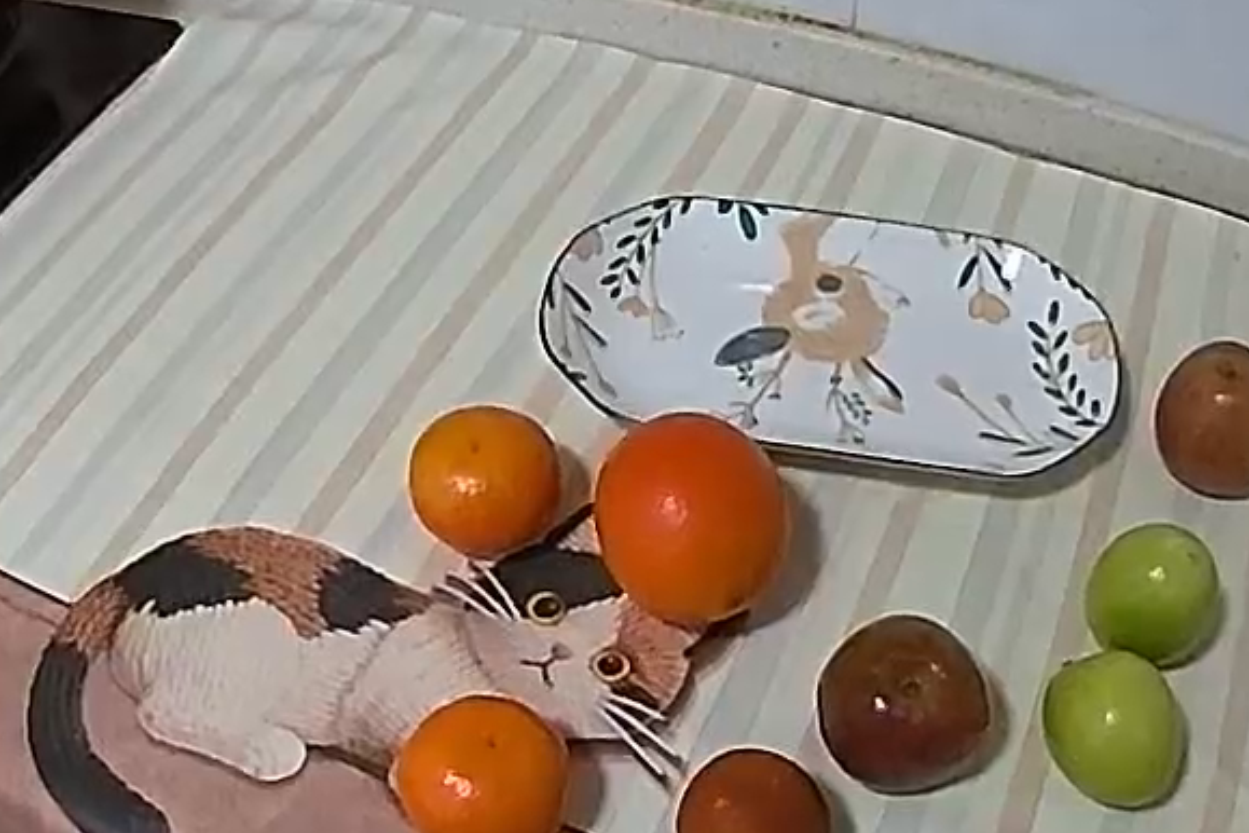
If you moved each item into the custom-cut foam slot meant for the other, which would drop in easily, the dark orange fruit at [753, 825] or the empty oval floral plate at [833, 339]? the dark orange fruit
After setting the jaws for the empty oval floral plate at [833, 339] and then reaching for the dark orange fruit at [753, 825], is the jaw gap too wide or too narrow? too wide
